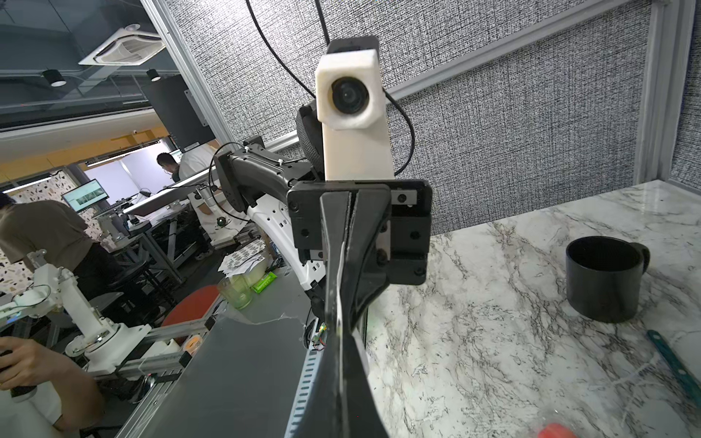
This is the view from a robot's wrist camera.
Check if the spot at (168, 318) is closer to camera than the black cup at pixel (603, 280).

No.

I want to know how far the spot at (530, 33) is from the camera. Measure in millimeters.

546 mm.

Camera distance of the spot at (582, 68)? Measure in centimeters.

57.0 cm.

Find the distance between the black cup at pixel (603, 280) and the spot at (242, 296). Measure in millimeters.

883 mm.

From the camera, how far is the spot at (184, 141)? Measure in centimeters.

86.0 cm.

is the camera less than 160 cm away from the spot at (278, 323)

Yes.

